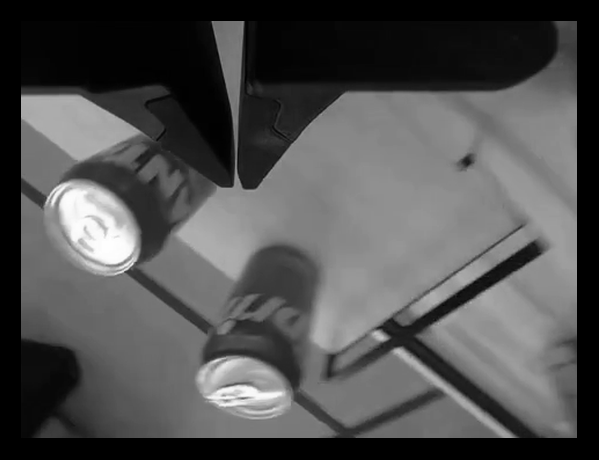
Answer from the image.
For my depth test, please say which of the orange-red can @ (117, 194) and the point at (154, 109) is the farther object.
the orange-red can @ (117, 194)
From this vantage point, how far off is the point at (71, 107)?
28.9cm
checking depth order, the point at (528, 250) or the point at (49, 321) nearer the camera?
the point at (528, 250)
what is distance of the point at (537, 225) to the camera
42.9cm
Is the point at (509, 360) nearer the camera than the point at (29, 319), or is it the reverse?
the point at (509, 360)
